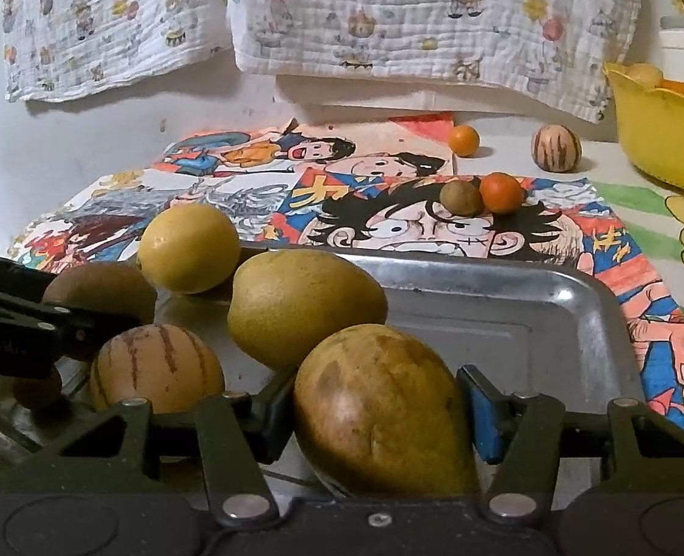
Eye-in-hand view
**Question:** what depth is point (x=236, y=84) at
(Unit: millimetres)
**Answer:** About 557 mm

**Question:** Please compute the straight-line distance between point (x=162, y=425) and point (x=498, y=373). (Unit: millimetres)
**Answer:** About 147 mm

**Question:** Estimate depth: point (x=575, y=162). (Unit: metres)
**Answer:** About 0.388 m

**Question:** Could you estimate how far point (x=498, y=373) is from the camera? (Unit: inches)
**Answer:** About 7.4 in

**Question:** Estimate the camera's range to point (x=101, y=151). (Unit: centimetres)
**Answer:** About 66.7 cm

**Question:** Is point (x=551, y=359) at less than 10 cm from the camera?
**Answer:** No

